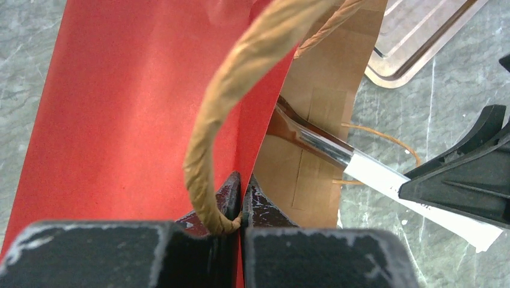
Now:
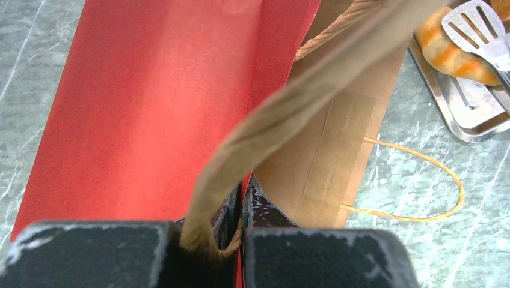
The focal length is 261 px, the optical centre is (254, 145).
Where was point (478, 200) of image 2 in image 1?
[422, 140]
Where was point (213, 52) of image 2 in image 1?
[110, 73]
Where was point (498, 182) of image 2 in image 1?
[434, 117]
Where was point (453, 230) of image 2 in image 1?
hidden
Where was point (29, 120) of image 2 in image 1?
out of view
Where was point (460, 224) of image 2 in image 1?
hidden
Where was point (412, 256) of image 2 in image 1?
[379, 213]
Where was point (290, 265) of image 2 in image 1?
on the gripper
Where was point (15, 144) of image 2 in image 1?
out of view
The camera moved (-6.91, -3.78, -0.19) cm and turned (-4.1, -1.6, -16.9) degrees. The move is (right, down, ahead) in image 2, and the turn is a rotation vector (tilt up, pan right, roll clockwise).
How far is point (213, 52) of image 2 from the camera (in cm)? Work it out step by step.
In image 1: (110, 73)
Lens distortion: small
With the camera's turn undone = (110, 73) rotated by (4.1, 1.6, 16.9) degrees = (145, 15)
Parallax in x = 145 - 213 = -68 px
Pixels from centre = 145 - 254 = -109 px
Depth = (focal length * move right - pixels from centre * move ahead) / parallax = (261 * (-6.91) - (-109) * (-0.19)) / (-68) = (-1803.51 - 20.71) / (-68) = -1824.22 / (-68) = 26.8 cm
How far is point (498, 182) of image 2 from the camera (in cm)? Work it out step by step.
In image 1: (434, 117)
Lens distortion: small
With the camera's turn undone = (434, 117) rotated by (4.1, 1.6, 16.9) degrees = (449, 154)
Parallax in x = 449 - 498 = -49 px
Pixels from centre = 449 - 254 = 195 px
Depth = (focal length * move right - pixels from centre * move ahead) / parallax = (261 * (-6.91) - 195 * (-0.19)) / (-49) = (-1803.51 - (-37.05)) / (-49) = -1766.46 / (-49) = 36.1 cm
